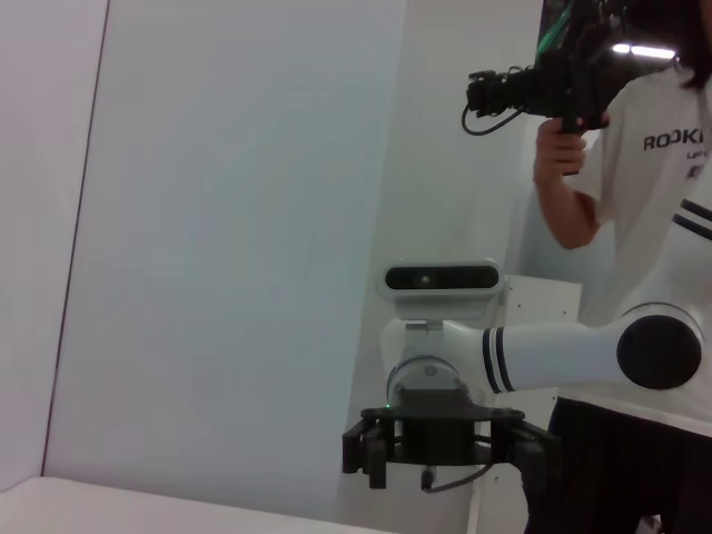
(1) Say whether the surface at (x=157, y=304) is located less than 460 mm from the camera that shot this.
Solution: no
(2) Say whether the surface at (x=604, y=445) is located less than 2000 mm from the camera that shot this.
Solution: yes
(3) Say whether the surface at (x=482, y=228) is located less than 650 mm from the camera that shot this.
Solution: no
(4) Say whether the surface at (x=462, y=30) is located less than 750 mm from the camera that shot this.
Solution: no
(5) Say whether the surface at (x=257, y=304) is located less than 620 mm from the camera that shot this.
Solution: no
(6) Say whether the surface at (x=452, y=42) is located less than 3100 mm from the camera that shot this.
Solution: yes
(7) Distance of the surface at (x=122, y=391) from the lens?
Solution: Its depth is about 857 mm.
